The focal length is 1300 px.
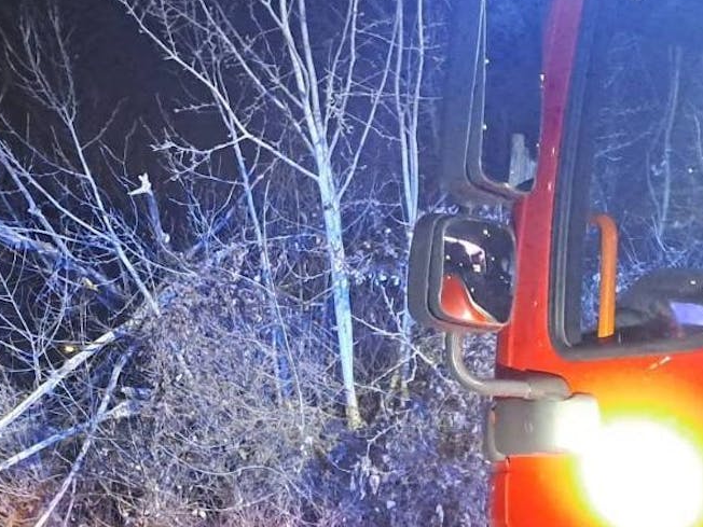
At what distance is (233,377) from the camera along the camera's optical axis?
9.84m

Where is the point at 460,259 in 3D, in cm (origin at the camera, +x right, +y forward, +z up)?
(25, 297, 1)

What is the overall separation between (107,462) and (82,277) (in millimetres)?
1603

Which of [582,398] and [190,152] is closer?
[582,398]

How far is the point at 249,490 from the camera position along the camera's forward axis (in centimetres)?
946

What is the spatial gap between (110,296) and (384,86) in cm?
317

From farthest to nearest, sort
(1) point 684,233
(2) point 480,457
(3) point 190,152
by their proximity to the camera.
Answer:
1. (3) point 190,152
2. (2) point 480,457
3. (1) point 684,233

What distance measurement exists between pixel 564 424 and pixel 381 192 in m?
7.70

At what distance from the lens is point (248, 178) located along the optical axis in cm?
1029

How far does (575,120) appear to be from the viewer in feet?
9.57

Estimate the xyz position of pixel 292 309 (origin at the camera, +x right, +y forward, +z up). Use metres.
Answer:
(-0.46, 10.16, -0.36)

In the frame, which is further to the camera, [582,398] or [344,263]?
[344,263]

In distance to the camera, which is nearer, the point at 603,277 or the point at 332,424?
the point at 603,277

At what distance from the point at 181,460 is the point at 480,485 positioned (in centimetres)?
258

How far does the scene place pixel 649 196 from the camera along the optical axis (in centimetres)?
351

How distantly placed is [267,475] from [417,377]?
132 cm

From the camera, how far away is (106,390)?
432 inches

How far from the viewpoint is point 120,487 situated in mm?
10720

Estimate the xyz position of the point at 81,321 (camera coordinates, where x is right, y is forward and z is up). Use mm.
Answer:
(-2332, 11094, -502)

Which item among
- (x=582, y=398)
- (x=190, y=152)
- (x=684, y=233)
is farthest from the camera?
(x=190, y=152)

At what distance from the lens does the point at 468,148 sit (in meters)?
2.90

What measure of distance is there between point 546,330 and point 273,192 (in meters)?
8.10

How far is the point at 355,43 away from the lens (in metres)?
9.91
